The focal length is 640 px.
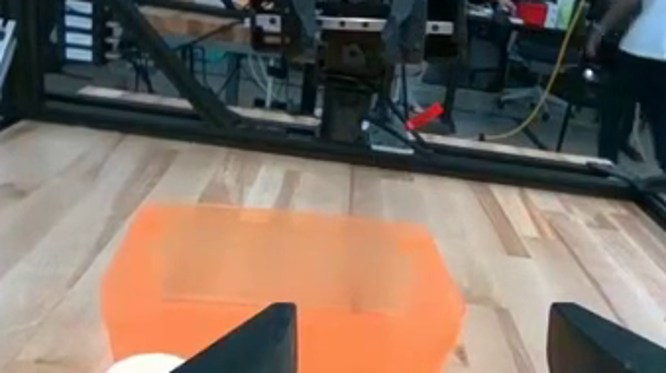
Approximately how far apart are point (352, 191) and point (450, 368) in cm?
30.5

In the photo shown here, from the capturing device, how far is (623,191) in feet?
2.488

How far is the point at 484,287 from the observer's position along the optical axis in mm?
498

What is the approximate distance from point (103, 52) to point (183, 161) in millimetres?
1244

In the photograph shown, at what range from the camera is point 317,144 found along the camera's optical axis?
0.745 metres

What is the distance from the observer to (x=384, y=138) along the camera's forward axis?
2.521 ft

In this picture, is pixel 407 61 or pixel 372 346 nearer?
pixel 372 346

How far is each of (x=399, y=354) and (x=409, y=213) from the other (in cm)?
31.9

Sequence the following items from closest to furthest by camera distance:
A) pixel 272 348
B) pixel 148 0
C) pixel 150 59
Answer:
pixel 272 348 < pixel 150 59 < pixel 148 0

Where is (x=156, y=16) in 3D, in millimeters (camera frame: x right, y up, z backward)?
(-443, 427, -1681)

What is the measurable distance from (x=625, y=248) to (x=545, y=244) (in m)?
0.093

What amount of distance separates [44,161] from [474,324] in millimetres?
440

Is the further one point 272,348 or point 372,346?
point 372,346

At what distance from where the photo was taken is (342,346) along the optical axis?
1.032ft

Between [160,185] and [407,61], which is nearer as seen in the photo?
[407,61]

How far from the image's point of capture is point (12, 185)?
1.872 feet

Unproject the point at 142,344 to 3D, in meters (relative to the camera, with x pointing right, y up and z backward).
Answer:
(-0.091, -0.076, -0.309)

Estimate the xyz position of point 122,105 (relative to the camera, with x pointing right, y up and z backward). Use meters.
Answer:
(-0.248, 0.096, -0.787)

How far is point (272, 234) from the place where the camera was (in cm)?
42.0

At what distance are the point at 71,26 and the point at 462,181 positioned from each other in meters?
1.360

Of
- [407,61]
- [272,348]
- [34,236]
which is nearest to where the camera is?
[272,348]

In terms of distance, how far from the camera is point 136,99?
824 mm

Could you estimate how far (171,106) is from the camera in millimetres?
799
